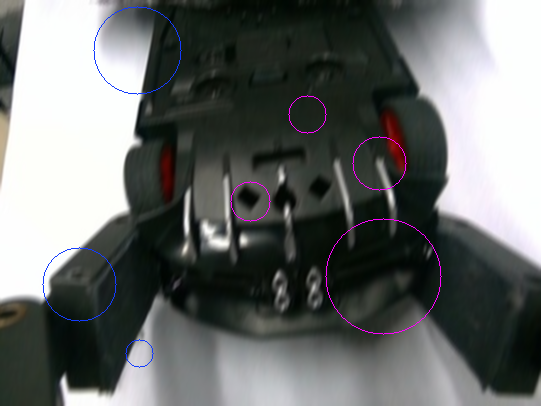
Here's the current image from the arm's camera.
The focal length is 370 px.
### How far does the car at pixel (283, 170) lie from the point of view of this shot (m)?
0.073m.

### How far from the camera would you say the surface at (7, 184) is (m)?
0.125m.

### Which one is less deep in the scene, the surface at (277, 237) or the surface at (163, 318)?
The surface at (277, 237).

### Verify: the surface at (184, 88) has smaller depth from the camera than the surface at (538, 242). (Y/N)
Y.

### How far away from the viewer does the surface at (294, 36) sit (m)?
0.099m.

